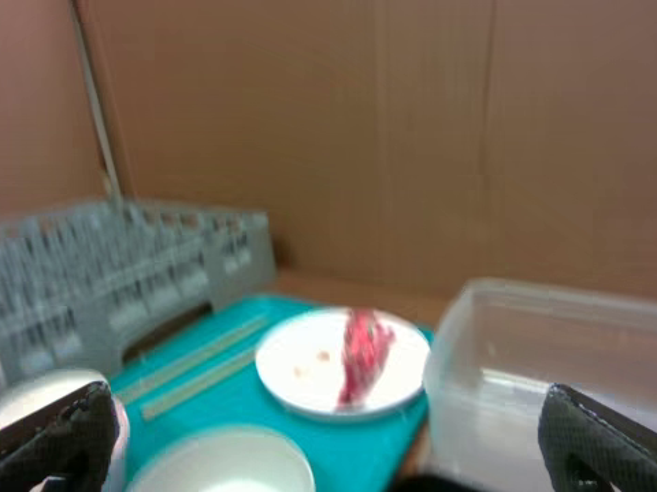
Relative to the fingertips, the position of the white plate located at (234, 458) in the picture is lower.
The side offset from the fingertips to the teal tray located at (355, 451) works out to 0.02 m right.
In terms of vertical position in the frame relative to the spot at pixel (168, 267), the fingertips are further down.
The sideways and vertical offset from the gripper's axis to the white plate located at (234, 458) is 0.07 m left and 0.21 m down.
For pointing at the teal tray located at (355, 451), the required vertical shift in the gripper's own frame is down.
